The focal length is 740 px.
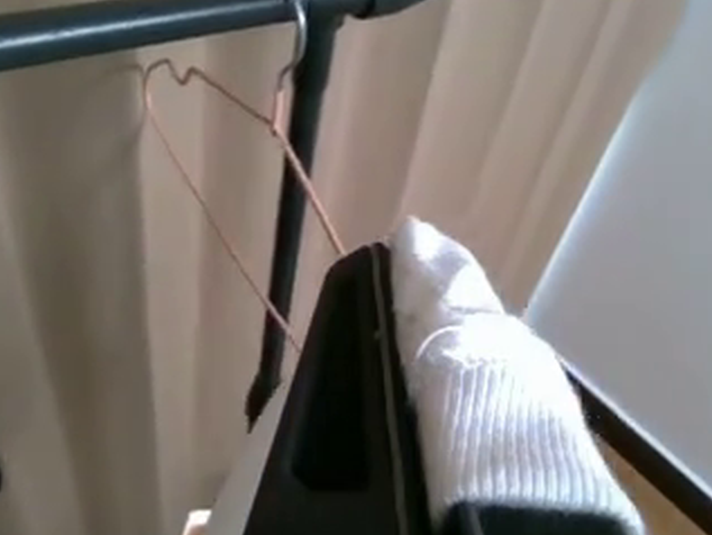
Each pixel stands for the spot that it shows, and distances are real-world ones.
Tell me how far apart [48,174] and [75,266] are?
0.128m

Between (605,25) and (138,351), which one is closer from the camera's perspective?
(138,351)

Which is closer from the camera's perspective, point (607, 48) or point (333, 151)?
point (333, 151)

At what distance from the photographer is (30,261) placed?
2.510ft

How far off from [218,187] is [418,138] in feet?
0.980

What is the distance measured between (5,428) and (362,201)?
21.43 inches

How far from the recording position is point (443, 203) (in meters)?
1.182

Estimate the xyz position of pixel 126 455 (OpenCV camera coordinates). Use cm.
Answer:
(-33.2, 27.2, 105.6)

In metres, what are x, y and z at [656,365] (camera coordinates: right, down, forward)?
(0.636, 0.207, 1.564)

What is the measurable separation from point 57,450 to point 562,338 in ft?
3.826

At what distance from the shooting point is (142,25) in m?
0.354

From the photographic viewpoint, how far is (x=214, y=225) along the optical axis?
91.0 centimetres

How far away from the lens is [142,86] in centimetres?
68.4

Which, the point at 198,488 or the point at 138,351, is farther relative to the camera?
the point at 198,488

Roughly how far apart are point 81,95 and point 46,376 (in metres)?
0.381

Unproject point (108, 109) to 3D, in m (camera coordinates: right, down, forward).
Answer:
(-0.229, -0.147, 0.687)

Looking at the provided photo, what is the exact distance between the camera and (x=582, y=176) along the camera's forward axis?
1.489m

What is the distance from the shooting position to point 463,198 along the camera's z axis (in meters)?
1.220

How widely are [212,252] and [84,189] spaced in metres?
0.250

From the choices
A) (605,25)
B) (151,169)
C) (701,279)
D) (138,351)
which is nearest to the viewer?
(151,169)

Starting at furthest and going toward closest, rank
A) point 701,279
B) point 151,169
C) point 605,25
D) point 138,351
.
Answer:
point 701,279, point 605,25, point 138,351, point 151,169

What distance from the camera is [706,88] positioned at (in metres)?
1.297

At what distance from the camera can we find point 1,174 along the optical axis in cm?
67.4
